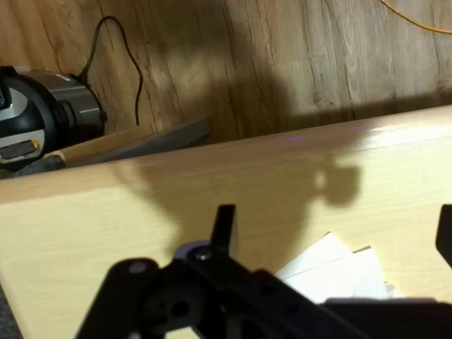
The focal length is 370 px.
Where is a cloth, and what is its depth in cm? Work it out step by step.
Pixel: (336, 275)
Edges: (277, 271), (378, 263)
Size in the image = √((378 - 277)² + (271 - 263)²) = 101 px
Actual size ≈ 11.0 cm
Distance = focal length × actual size / size in the image = 370 × 11.0 / 101 = 40.3 cm
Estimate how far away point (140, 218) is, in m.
0.417
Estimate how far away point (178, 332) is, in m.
0.457
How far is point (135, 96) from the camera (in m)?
1.193
